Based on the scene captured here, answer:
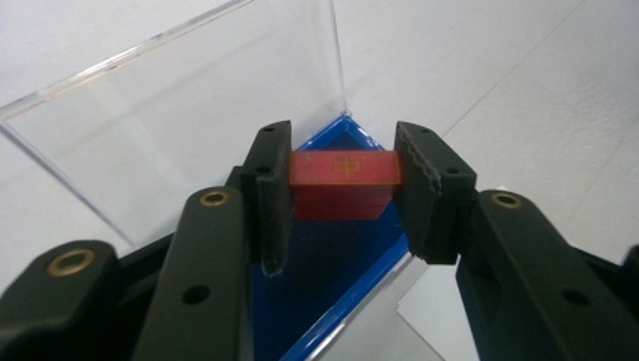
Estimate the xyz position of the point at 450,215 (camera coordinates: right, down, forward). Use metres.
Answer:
(0.033, 0.009, 0.083)

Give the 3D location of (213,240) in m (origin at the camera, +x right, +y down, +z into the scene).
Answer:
(-0.020, 0.012, 0.063)

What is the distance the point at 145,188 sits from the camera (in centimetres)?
16.6

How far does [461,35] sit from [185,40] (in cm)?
23.1

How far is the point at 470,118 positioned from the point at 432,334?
147mm

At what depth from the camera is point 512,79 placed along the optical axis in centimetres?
25.3

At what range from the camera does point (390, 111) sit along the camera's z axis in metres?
0.23

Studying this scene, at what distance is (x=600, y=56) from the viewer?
0.905ft

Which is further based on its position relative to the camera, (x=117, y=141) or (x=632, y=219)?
(x=632, y=219)

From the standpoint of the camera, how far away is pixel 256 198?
82 mm

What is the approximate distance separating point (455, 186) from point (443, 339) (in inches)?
4.75

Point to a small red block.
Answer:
[345,182]

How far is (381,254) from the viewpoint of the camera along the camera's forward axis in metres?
0.17

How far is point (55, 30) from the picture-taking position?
23.2 centimetres

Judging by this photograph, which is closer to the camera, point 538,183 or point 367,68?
point 538,183

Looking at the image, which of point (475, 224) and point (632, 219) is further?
point (632, 219)

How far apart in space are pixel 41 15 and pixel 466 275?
319 millimetres

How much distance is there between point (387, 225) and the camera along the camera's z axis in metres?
0.17
